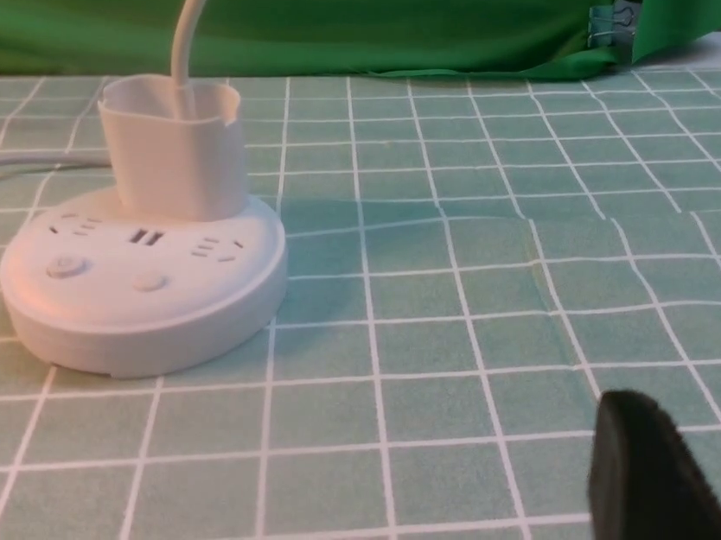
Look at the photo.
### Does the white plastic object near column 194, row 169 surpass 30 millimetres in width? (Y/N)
Y

